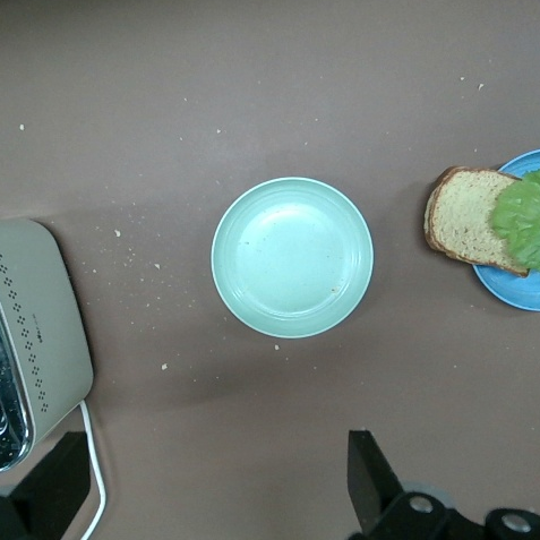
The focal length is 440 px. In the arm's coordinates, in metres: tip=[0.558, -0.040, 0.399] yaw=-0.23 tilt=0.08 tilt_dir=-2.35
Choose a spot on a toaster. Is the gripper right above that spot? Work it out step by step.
Toaster: at (7, 335)
Going straight down, the gripper lands at: (252, 274)
Error right in the image ≈ -0.222 m
Error up in the image ≈ -0.027 m
Image right, in the arm's axes = (cos(yaw), sin(yaw)) = (cos(-0.23), sin(-0.23)) = (0.974, -0.228)
Image up, in the arm's axes = (-sin(yaw), cos(yaw)) = (0.228, 0.974)
Move = error right × image right + error up × image up = -0.222 × (0.974, -0.228) + (-0.027) × (0.228, 0.974) = (-0.222, 0.024) m
New position = tip + move = (0.558, -0.040) + (-0.222, 0.024) = (0.336, -0.016) m
Length of the move = √((-0.222)² + 0.024²) = 0.223 m
Lined up (within 0.02 m)? 0.223 ≥ 0.02, so no
